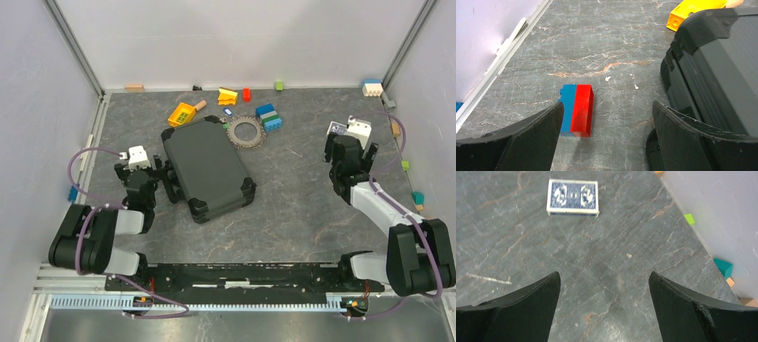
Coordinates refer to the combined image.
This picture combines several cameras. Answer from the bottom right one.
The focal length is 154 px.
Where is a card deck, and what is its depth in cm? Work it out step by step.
Position in the image: (573, 196)
Edges: (547, 197), (598, 199)
Apparent size = √((598 − 547)² + (199 − 197)²) = 51 px
Real size ≈ 8.9 cm
Distance from the camera = focal length × real size / apparent size = 154 × 8.9 / 51 = 26.9 cm
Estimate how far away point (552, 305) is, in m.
0.126
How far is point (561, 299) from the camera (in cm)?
24.5
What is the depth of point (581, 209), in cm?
27.0
